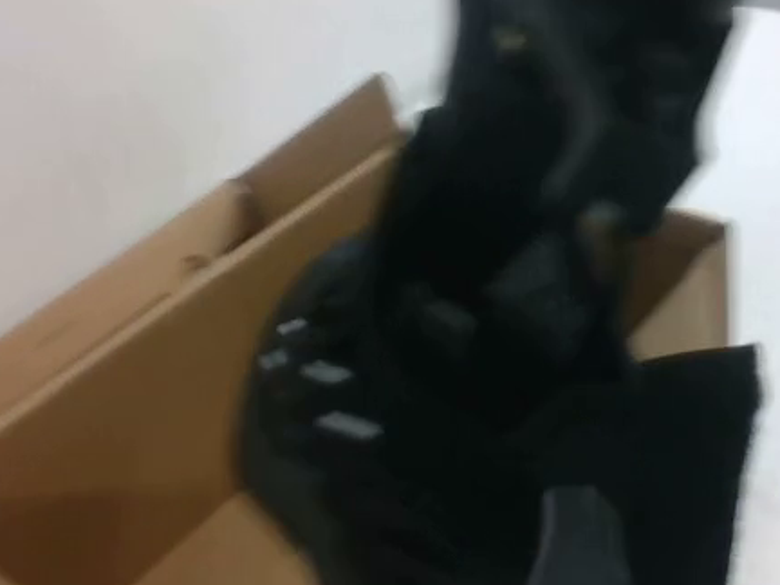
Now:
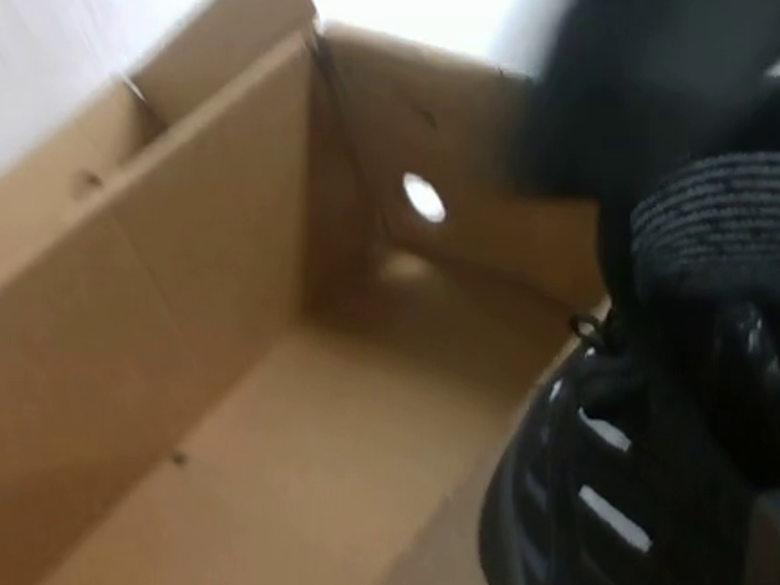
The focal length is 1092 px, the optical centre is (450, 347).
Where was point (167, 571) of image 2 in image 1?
[255, 582]
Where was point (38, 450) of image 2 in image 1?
[160, 474]
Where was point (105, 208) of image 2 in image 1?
[229, 281]
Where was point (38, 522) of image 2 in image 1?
[153, 535]
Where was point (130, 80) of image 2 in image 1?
[242, 183]
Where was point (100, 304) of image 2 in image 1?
[218, 357]
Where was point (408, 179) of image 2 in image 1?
hidden
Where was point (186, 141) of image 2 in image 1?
[294, 231]
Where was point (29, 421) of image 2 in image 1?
[156, 449]
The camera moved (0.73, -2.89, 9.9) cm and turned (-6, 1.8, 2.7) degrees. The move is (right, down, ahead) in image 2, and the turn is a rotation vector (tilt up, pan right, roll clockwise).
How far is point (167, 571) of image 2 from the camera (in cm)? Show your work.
Match in image 1: (255, 582)
Lens distortion: small
With the camera's turn undone = (255, 582) rotated by (6, -1.8, -2.7) degrees = (232, 475)
Disparity in y = 475 - 571 = -96 px
Pixels from centre = 475 - 347 = 128 px
Depth = (focal length * move down - pixels from centre * move ahead) / disparity = (1092 * (-2.89) - 128 * 9.9) / (-96) = (-3155.88 - 1267.2) / (-96) = -4423.08 / (-96) = 46.1 cm
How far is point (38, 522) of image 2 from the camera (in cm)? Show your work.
Match in image 1: (153, 535)
Lens distortion: small
With the camera's turn undone = (153, 535) rotated by (6, -1.8, -2.7) degrees = (126, 435)
Disparity in x = 126 - 38 = 88 px
Pixels from centre = 126 - 450 = -324 px
Depth = (focal length * move right - pixels from centre * move ahead) / disparity = (1092 * 0.73 - (-324) * 9.9) / 88 = (797.16 - (-3207.6)) / 88 = 4004.76 / 88 = 45.5 cm
